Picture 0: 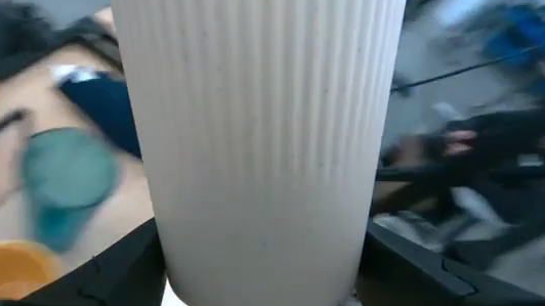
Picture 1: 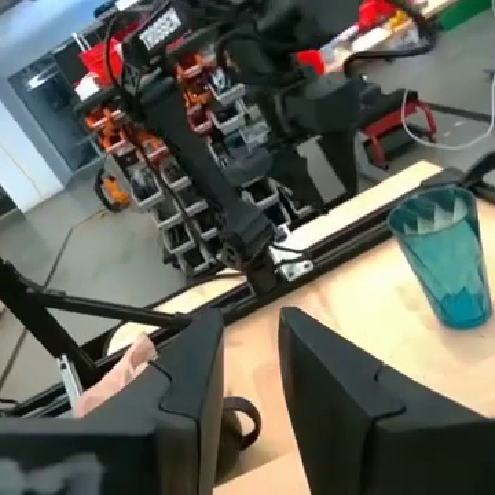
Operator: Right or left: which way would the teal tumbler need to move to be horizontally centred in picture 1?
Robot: left
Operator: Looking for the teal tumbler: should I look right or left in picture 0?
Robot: left
